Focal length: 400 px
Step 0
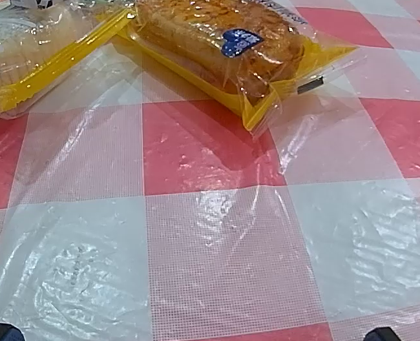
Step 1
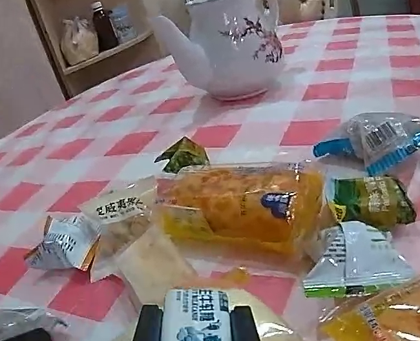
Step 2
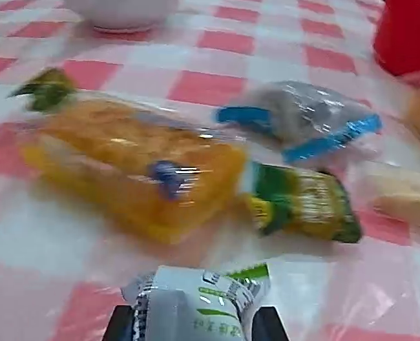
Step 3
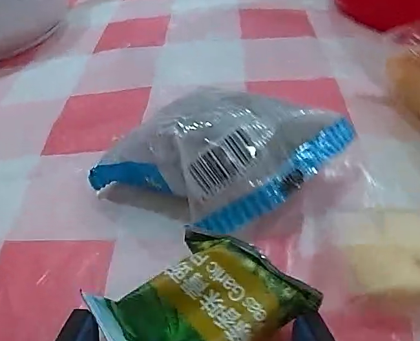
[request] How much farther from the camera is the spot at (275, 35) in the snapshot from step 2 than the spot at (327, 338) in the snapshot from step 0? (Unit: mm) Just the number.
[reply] 318
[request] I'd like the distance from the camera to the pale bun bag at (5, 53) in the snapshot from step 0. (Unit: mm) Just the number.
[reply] 143
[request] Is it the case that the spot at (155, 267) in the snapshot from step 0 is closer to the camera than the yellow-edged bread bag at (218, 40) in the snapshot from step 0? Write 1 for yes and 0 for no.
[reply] 1
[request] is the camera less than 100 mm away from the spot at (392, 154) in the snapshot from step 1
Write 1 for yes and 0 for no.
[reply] 0
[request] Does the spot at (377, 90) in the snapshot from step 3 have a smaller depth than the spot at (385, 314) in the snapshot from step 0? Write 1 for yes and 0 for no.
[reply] 0
